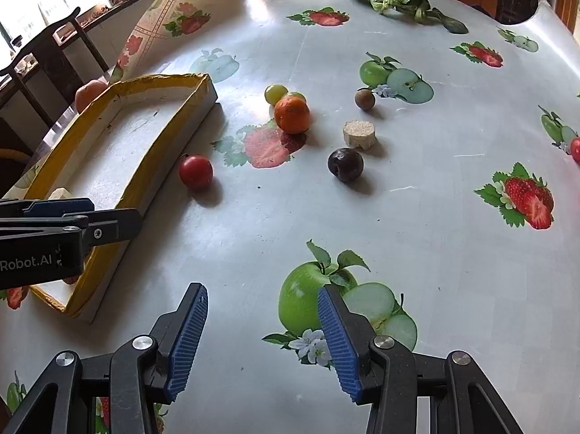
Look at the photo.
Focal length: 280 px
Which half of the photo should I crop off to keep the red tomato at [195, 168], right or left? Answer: Right
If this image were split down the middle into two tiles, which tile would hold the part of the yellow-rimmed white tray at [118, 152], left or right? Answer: Left
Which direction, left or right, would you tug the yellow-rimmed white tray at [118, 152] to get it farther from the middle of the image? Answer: Left
